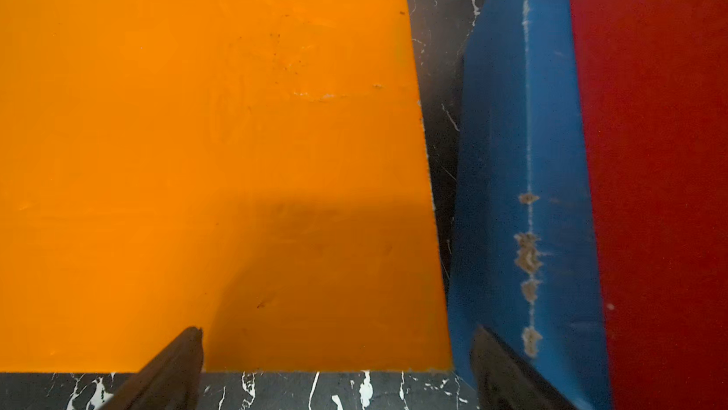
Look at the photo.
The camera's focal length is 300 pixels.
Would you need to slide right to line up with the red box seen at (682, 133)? yes
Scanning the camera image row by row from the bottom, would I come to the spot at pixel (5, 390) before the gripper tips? Yes.
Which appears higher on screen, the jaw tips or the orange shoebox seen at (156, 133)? The orange shoebox seen at (156, 133).
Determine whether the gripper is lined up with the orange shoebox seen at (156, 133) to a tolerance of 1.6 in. no
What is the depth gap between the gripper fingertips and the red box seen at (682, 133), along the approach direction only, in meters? Approx. 0.015 m.
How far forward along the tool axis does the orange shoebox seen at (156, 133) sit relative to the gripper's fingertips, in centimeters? About 6.0 cm.
